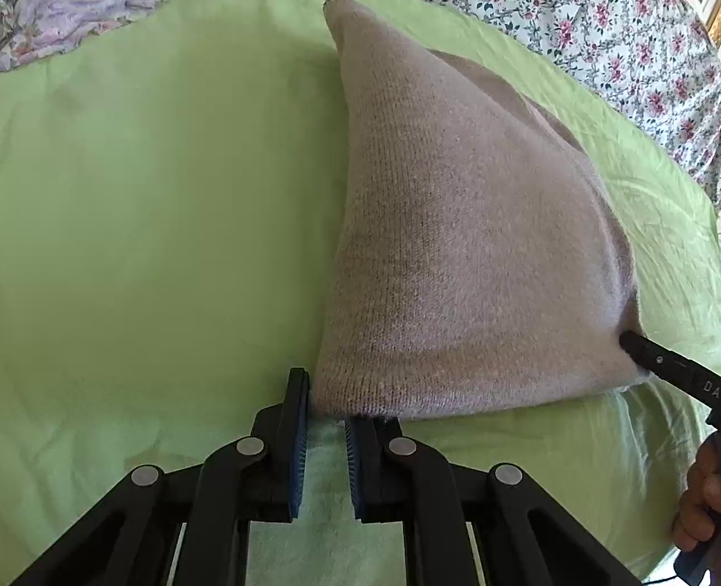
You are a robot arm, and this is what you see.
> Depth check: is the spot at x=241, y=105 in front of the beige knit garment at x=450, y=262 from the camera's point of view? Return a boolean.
False
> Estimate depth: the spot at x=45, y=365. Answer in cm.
8.6cm
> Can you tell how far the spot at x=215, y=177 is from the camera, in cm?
15.7cm
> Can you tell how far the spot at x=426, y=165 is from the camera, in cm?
12.6cm
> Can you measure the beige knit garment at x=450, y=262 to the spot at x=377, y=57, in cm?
11.7cm
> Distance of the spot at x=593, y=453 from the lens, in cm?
14.9cm
